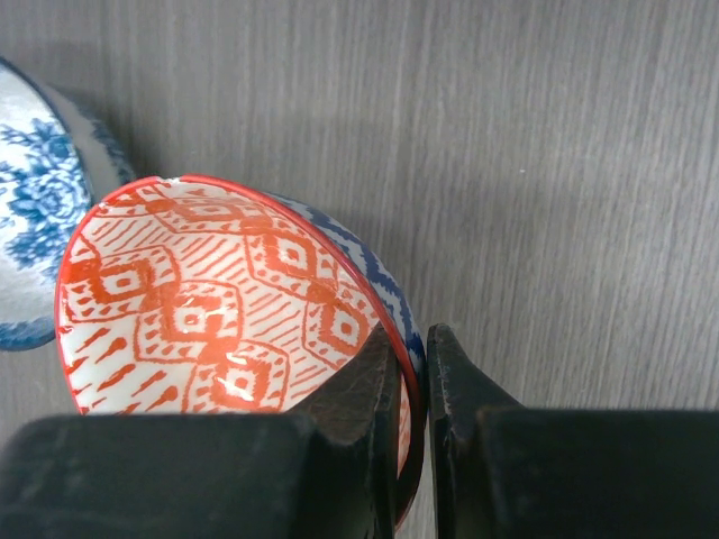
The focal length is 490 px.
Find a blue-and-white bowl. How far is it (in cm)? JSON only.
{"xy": [39, 156], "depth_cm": 22.4}
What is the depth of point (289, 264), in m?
0.159
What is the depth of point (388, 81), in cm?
19.4
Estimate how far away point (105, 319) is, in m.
0.150
